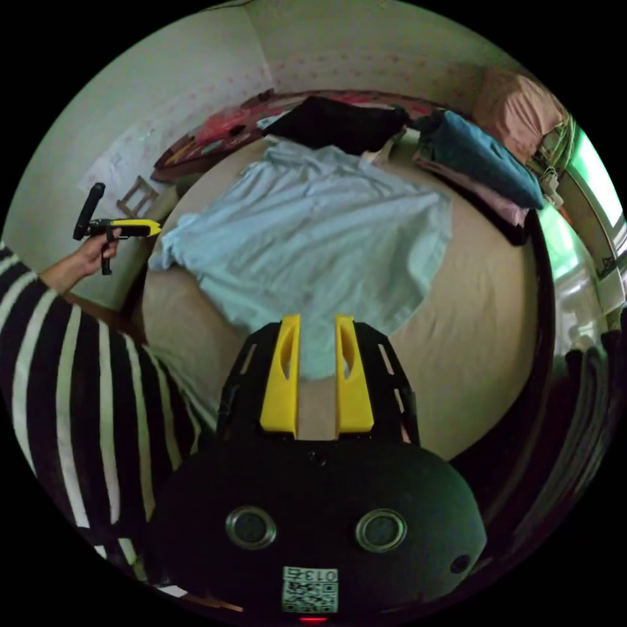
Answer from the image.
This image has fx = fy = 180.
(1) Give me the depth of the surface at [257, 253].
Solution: I'd say 11.3 inches.
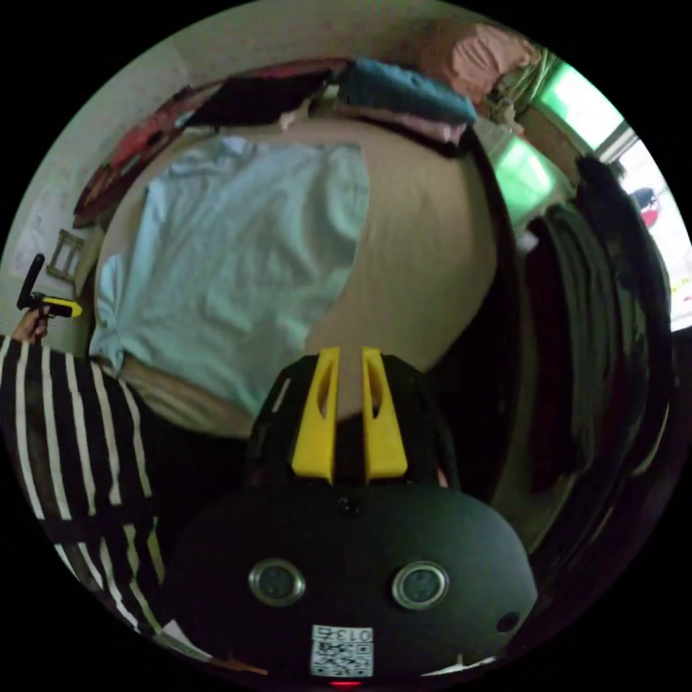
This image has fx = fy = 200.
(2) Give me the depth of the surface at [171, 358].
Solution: I'd say 8.9 inches.
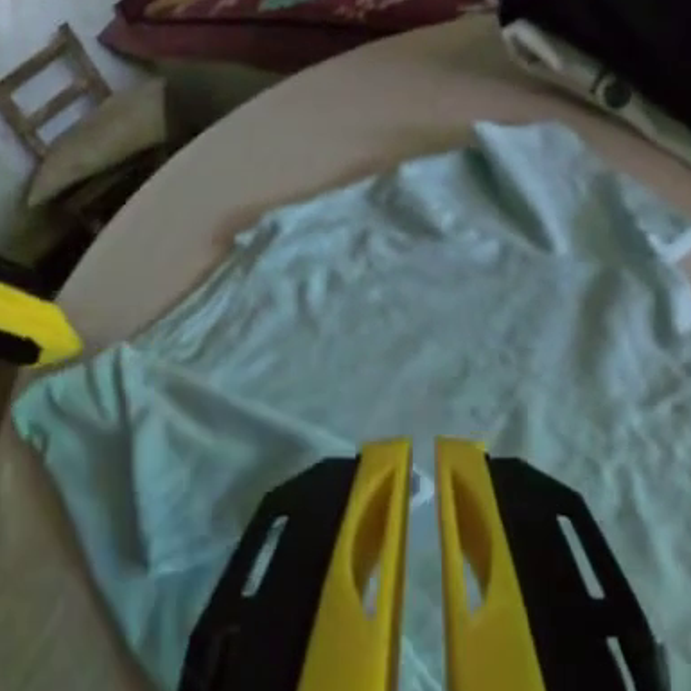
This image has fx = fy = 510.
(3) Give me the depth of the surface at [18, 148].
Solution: I'd say 56.4 inches.
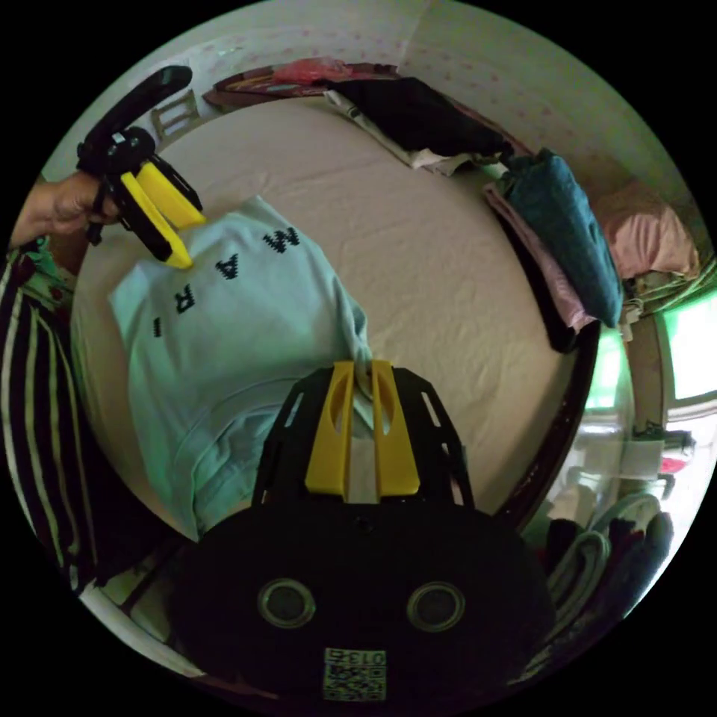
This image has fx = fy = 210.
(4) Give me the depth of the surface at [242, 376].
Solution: I'd say 5.6 inches.
